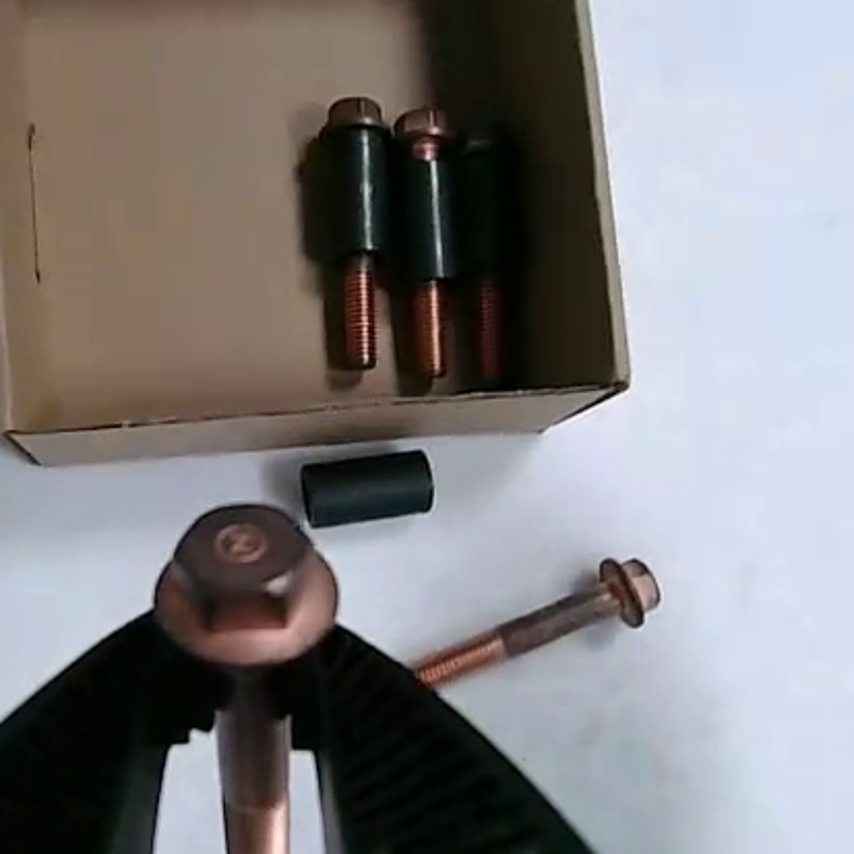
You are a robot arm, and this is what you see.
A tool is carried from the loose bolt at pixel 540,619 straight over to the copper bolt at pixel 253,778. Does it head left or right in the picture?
left
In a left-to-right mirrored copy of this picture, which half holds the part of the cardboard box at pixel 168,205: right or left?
right
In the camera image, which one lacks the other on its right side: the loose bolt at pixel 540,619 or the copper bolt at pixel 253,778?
the loose bolt
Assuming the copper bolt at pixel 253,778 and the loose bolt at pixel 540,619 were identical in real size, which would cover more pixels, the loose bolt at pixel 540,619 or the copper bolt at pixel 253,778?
the copper bolt
